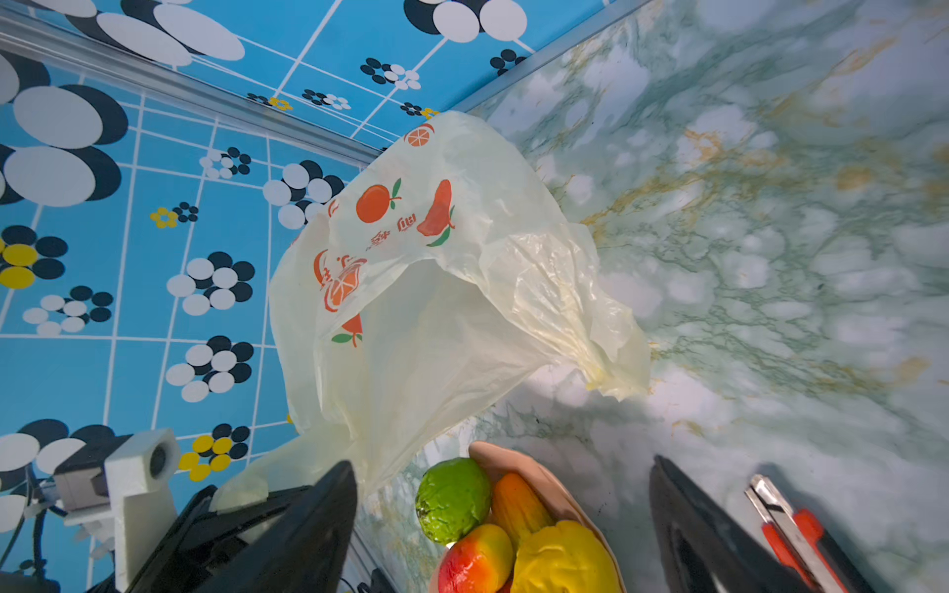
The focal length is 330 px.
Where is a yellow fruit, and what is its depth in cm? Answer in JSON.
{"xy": [565, 563], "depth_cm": 20.1}
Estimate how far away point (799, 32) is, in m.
0.217
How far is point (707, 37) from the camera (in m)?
0.259
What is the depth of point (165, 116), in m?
0.545
